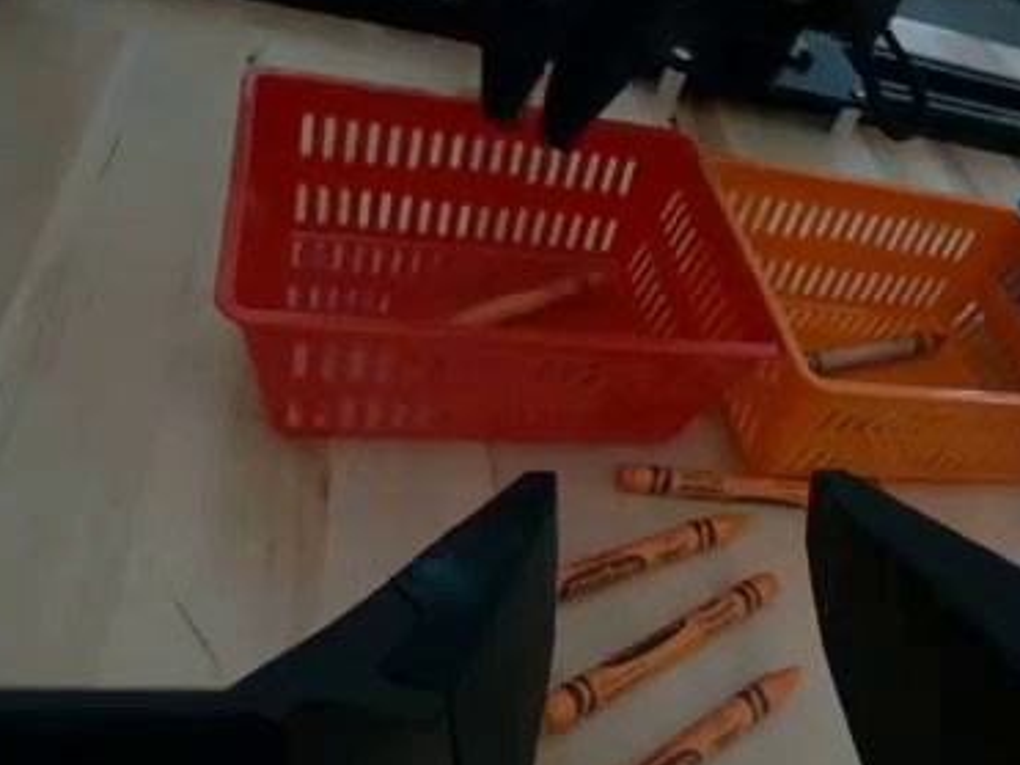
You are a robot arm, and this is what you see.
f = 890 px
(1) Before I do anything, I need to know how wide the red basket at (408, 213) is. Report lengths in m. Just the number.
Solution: 0.152
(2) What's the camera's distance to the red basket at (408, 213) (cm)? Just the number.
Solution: 31.6
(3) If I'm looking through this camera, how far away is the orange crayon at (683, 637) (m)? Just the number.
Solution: 0.241
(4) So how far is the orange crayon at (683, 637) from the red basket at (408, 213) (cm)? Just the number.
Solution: 17.3
